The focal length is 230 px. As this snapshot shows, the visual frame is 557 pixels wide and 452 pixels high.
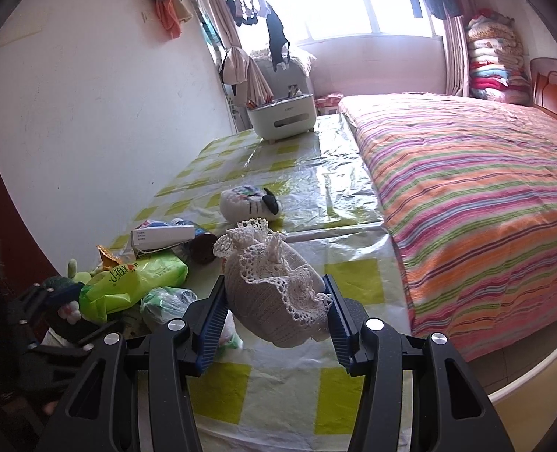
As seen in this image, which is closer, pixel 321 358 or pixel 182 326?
pixel 182 326

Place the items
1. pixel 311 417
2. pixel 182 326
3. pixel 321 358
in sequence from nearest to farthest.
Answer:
pixel 182 326, pixel 311 417, pixel 321 358

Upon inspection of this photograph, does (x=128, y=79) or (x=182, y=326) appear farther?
(x=128, y=79)

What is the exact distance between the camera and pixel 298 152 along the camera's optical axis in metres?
0.541

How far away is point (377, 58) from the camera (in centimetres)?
182.3

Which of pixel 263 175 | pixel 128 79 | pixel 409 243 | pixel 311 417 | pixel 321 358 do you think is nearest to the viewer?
pixel 311 417

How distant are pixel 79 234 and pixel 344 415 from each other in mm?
743

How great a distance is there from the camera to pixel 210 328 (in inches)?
3.08

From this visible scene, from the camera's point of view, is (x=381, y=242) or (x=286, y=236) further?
(x=286, y=236)

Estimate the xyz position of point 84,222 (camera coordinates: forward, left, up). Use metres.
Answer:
(0.499, 0.587, 0.012)

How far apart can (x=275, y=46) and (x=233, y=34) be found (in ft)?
1.227

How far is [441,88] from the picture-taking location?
1782 mm

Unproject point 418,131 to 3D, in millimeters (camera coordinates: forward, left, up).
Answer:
(488, -381, 257)

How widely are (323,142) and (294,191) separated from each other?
0.253m

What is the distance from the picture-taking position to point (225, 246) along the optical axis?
11.4 centimetres

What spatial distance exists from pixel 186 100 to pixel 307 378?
1.293 metres

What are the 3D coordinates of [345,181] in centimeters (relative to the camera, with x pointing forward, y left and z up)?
(36.7, -11.3, 7.6)

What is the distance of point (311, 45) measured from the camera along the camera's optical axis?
6.156 feet

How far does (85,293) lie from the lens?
15.0 cm

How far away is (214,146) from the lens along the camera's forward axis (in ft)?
2.853

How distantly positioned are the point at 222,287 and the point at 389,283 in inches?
6.27

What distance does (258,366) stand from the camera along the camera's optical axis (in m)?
0.159

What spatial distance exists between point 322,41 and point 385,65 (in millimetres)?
752
